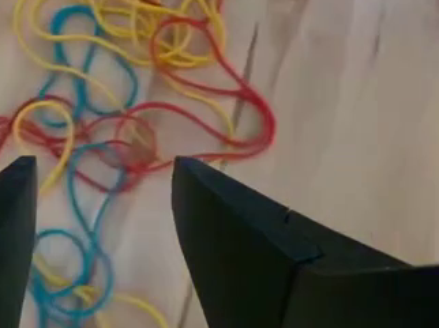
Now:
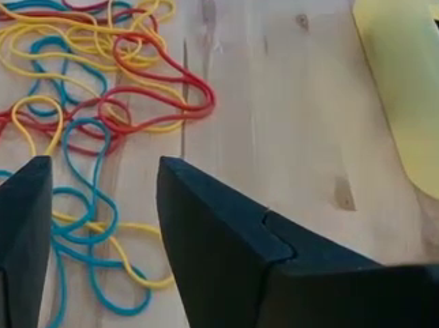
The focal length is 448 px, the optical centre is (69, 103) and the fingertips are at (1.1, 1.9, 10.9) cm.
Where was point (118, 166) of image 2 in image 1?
[128, 211]
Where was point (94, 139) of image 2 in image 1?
[107, 167]
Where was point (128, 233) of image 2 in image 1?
[123, 307]
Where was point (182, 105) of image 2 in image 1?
[226, 136]
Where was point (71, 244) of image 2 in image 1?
[57, 312]
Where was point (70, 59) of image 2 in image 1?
[97, 44]
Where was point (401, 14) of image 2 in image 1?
out of view
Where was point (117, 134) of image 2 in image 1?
[136, 166]
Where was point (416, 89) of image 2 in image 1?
out of view
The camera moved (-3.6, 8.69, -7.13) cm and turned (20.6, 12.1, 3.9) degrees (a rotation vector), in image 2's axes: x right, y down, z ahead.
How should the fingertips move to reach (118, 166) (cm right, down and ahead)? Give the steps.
Match in image 1: (128, 211)
Lens distortion: small
Without the rotation = (128, 211) rotated by (-20.6, -12.1, -3.9) degrees = (48, 404)
Parallax in y = 404 - 166 = 238 px
Pixels from centre = 404 - 103 = 301 px
Depth = (focal length * move down - pixels from centre * move ahead) / parallax = (448 * 8.69 - 301 * (-7.13)) / 238 = (3893.12 - (-2146.13)) / 238 = 6039.25 / 238 = 25.4 cm
Right of the camera = (x - centre x) * depth / focal length = (118 - 69) * 25.4 / 448 = 2.8 cm
Down from the camera = (y - centre y) * depth / focal length = (166 - 103) * 25.4 / 448 = 3.6 cm
Offset = (right, down, depth) - fingertips = (2.8, 3.6, 25.4) - (1.1, 1.9, 10.9) = (1.7, 1.7, 14.5) cm
Between the fingers? no
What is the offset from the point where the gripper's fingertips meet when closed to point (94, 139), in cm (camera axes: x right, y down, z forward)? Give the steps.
Match in image 1: (107, 167)
Lens distortion: small
Without the rotation = (107, 167) rotated by (-20.6, -12.1, -3.9) degrees = (21, 350)
Parallax in y = 350 - 139 = 211 px
Pixels from centre = 350 - 103 = 247 px
Depth = (focal length * move down - pixels from centre * move ahead) / parallax = (448 * 8.69 - 247 * (-7.13)) / 211 = (3893.12 - (-1761.11)) / 211 = 5654.23 / 211 = 26.8 cm
Right of the camera = (x - centre x) * depth / focal length = (94 - 69) * 26.8 / 448 = 1.5 cm
Down from the camera = (y - centre y) * depth / focal length = (139 - 103) * 26.8 / 448 = 2.2 cm
Offset = (right, down, depth) - fingertips = (1.5, 2.2, 26.8) - (1.1, 1.9, 10.9) = (0.4, 0.3, 15.9) cm
Between the fingers? no
